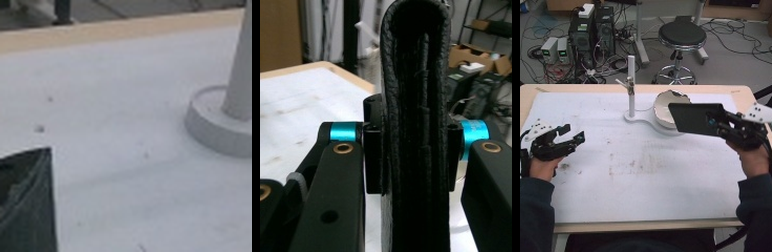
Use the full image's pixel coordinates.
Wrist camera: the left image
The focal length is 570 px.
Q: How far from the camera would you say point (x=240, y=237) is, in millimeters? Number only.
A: 252
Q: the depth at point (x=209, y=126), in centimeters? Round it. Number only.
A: 31
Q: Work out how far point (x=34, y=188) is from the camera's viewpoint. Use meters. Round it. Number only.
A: 0.09
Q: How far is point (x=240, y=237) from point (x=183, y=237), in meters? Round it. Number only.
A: 0.03
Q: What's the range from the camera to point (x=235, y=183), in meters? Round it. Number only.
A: 0.29
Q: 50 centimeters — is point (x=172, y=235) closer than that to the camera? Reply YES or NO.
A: YES
